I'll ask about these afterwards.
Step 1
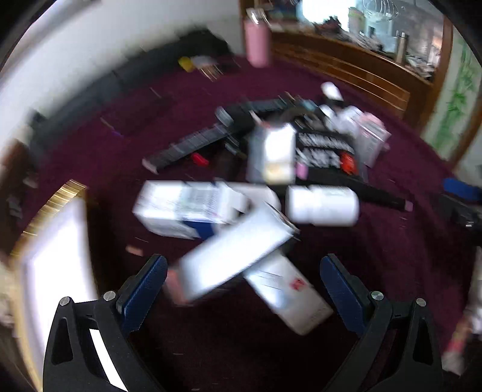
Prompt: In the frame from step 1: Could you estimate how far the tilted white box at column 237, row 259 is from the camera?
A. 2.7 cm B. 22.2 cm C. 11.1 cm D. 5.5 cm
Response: C. 11.1 cm

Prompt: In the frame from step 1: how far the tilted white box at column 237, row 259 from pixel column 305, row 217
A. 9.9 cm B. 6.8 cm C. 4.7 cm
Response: B. 6.8 cm

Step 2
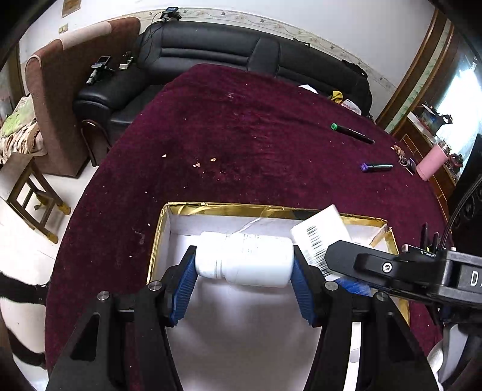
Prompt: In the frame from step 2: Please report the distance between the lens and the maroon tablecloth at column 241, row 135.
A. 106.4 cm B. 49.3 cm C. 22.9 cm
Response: C. 22.9 cm

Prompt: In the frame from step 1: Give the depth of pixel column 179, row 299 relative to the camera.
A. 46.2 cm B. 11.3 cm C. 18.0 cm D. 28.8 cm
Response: B. 11.3 cm

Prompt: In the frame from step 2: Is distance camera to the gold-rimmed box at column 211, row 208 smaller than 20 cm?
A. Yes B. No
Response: A. Yes

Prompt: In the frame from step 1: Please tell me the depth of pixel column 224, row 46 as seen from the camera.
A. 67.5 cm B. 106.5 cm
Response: B. 106.5 cm

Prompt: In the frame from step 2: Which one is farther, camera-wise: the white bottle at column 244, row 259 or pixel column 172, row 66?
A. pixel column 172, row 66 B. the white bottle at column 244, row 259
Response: A. pixel column 172, row 66

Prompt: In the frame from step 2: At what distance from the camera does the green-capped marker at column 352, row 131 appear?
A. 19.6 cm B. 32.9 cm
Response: B. 32.9 cm

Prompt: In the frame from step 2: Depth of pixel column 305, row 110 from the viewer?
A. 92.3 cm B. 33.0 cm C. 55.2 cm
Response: B. 33.0 cm

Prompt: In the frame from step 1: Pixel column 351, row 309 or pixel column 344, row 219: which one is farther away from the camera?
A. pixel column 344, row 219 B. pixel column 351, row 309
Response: A. pixel column 344, row 219

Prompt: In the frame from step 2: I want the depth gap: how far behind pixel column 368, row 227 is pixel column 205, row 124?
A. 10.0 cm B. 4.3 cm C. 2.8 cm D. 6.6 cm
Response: D. 6.6 cm

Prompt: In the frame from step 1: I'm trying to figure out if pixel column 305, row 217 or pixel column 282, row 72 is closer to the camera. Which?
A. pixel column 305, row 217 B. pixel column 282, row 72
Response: A. pixel column 305, row 217

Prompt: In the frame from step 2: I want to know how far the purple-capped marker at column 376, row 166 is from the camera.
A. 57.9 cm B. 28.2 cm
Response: B. 28.2 cm

